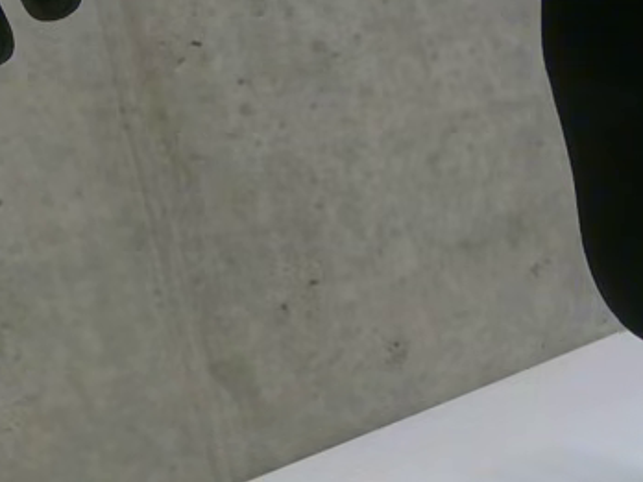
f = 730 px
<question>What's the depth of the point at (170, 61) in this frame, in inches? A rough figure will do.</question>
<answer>About 27 in.</answer>
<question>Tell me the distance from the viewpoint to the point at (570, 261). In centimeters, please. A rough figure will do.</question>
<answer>About 88 cm.</answer>
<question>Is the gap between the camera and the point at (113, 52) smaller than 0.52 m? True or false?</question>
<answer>False.</answer>
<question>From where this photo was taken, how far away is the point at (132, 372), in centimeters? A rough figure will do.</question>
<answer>About 66 cm.</answer>
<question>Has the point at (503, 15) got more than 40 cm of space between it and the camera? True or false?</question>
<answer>True.</answer>
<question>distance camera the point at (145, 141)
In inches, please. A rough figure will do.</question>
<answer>About 26 in.</answer>
